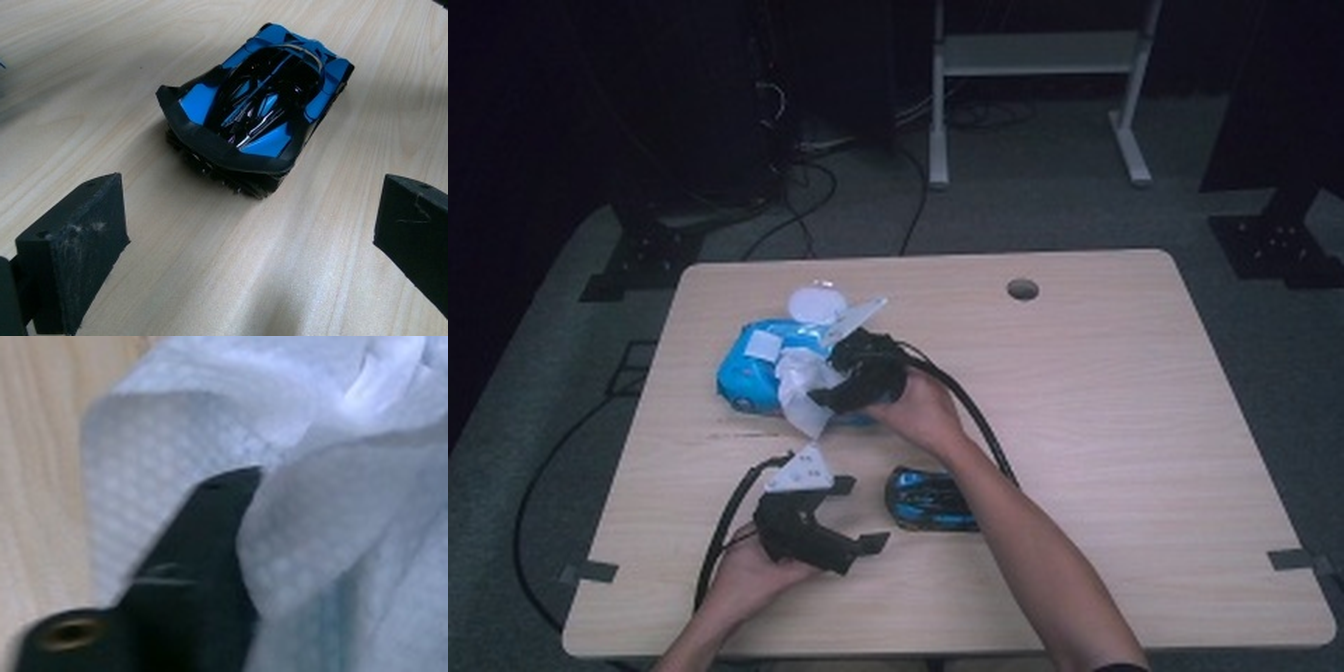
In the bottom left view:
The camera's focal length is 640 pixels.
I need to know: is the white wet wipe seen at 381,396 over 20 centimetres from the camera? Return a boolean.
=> False
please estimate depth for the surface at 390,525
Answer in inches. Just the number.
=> 3
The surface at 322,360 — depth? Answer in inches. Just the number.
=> 5
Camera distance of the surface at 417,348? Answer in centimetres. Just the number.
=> 11
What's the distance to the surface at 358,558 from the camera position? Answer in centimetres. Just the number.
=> 9
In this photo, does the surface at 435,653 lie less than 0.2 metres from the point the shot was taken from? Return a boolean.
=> True
